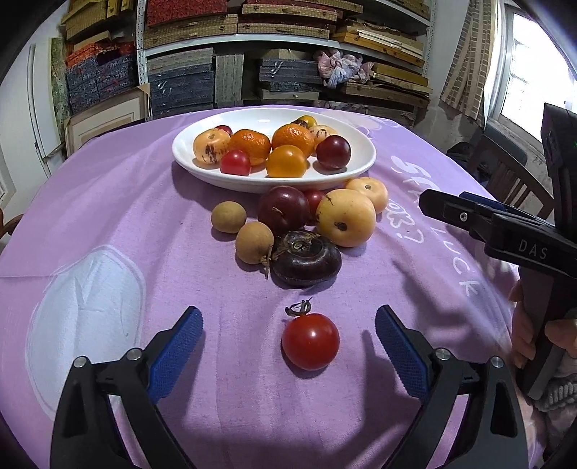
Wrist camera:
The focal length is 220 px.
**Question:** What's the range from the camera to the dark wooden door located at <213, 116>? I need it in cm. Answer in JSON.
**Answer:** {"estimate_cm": null}

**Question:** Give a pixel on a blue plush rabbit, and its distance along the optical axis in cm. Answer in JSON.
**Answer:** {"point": null, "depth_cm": null}

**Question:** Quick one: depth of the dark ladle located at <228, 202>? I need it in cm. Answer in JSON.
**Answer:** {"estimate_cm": null}

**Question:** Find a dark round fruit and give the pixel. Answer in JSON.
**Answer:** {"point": [305, 258]}

